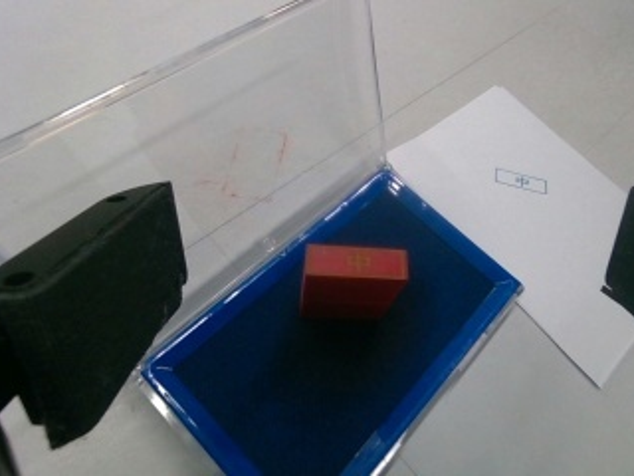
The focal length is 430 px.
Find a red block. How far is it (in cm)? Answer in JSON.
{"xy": [355, 276], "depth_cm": 13.2}
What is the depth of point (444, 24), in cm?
29.1
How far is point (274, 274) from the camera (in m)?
0.17
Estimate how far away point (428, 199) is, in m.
0.22
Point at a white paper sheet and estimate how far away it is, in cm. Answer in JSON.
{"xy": [498, 173], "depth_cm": 23.5}
